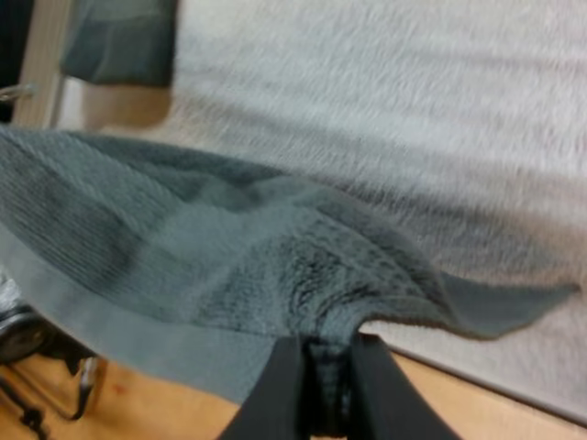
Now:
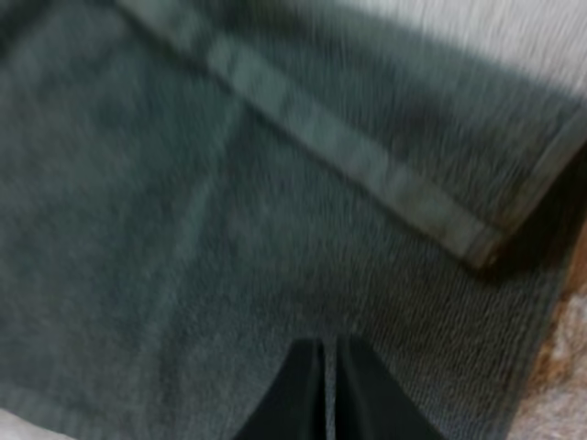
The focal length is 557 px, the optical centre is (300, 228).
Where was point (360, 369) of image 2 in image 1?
on the gripper
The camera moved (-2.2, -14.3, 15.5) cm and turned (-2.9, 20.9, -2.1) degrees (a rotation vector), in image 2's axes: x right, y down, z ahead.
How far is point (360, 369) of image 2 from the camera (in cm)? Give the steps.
Same point in image 1: it moves with the camera, so can't triangulate
Depth ~ 9.0 cm
